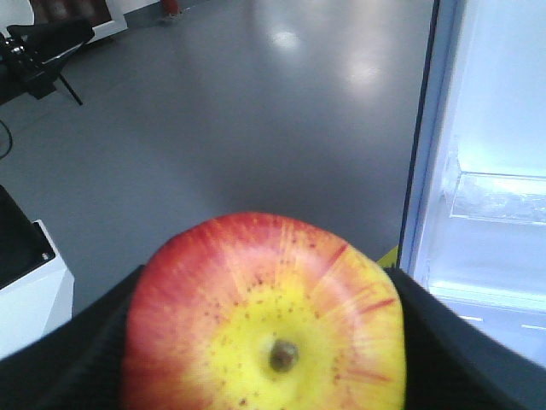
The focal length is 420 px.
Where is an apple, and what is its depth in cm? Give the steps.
Position in the image: (258, 312)
Edge pixels: (129, 311), (401, 311)
Apparent size = 401 - 129 = 272 px
Real size: about 5.8 cm
Depth = focal length * real size / apparent size = 420 * 5.8 / 272 = 9.0 cm
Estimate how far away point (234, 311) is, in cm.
8.7
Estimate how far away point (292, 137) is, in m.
1.965
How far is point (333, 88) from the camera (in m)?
2.252
